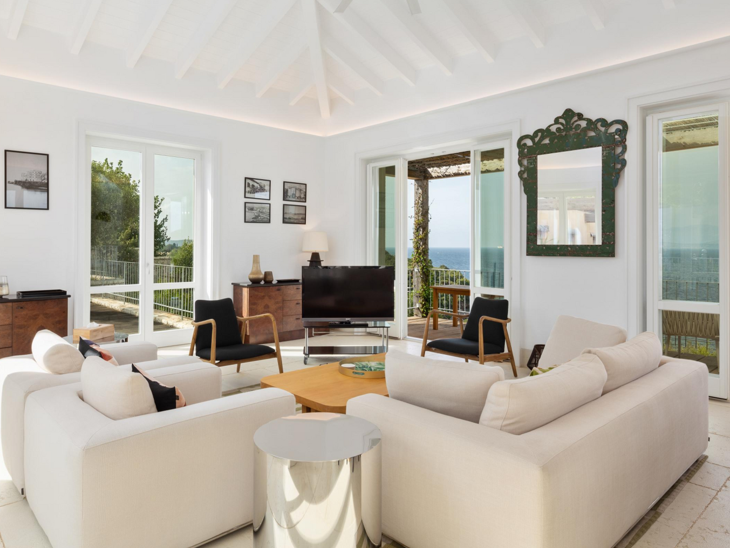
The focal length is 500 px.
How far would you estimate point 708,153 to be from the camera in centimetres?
423

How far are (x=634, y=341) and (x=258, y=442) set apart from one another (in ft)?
6.97

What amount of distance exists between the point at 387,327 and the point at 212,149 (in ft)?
10.4

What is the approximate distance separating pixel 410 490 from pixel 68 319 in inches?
185

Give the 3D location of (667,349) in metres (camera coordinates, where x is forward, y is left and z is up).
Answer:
(4.54, -2.71, -0.67)

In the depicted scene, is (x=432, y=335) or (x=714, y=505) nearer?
(x=714, y=505)

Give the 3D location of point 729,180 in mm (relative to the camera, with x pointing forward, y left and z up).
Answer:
(4109, -2979, 766)

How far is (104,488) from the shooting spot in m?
1.74

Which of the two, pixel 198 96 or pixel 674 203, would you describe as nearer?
pixel 674 203

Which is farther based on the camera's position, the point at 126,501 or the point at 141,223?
the point at 141,223

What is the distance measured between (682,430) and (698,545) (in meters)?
0.58

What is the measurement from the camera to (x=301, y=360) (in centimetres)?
568

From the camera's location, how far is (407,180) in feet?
22.7

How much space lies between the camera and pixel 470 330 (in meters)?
5.06

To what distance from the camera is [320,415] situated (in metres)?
2.04

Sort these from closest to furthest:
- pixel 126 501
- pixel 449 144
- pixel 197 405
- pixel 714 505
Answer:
pixel 126 501
pixel 197 405
pixel 714 505
pixel 449 144

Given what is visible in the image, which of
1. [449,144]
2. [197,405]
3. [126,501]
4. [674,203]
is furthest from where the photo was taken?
[449,144]

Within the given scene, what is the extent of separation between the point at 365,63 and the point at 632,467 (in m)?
5.74

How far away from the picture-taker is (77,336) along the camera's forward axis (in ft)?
16.3

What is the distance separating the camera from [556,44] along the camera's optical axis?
4.96 meters

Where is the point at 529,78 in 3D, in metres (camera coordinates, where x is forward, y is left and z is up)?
(5.23, -1.72, 2.06)

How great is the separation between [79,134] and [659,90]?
570 cm

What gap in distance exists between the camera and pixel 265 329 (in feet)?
21.5
